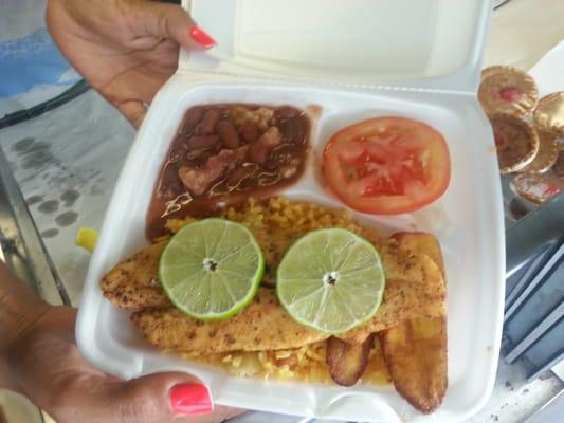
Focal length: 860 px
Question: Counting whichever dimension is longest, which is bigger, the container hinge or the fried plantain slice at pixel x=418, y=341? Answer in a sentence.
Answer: Comparing the container hinge and the fried plantain slice at pixel x=418, y=341, the one that measures more along its longest axis is the container hinge.

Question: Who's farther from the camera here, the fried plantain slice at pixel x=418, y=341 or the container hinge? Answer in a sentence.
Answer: Of the fried plantain slice at pixel x=418, y=341 and the container hinge, the one with the larger depth is the container hinge.

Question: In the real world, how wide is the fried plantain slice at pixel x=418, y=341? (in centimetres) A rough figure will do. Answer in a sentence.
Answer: The fried plantain slice at pixel x=418, y=341 is approximately 3 cm in width.

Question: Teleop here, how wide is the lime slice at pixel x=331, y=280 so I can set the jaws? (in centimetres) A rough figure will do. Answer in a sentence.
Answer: Width-wise, the lime slice at pixel x=331, y=280 comes in at 5 cm.

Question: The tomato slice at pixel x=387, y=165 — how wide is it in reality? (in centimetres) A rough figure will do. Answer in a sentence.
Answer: The breadth of the tomato slice at pixel x=387, y=165 is about 7 cm.

